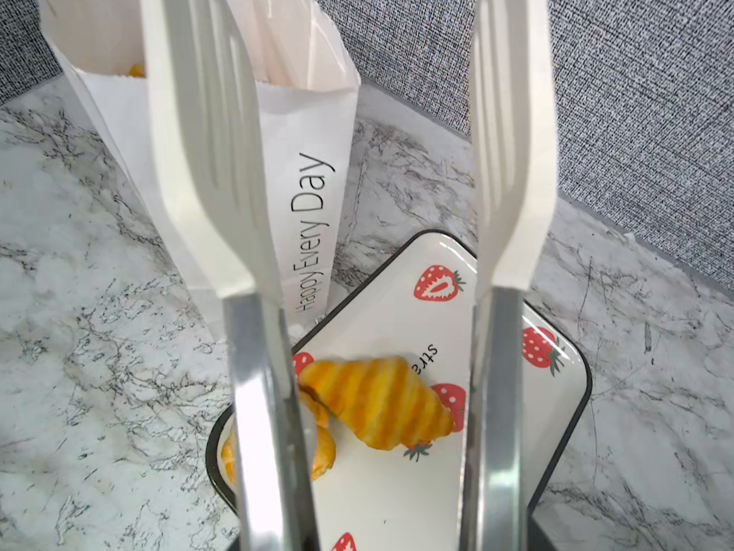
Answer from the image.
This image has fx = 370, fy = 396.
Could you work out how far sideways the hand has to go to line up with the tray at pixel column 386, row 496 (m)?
left 0.017 m
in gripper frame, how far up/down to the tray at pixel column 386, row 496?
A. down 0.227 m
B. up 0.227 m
A. down 0.227 m
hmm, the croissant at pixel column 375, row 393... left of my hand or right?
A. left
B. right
A. left
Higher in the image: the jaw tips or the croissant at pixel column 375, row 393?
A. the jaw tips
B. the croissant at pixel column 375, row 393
B. the croissant at pixel column 375, row 393
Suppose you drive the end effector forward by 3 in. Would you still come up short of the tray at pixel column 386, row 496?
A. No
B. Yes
B. Yes
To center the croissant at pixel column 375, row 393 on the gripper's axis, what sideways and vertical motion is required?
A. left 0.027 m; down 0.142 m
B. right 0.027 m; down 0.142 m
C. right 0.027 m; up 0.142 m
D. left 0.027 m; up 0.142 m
A. left 0.027 m; down 0.142 m
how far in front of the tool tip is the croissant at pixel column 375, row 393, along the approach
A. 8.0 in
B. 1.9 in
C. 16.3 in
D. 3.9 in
A. 8.0 in
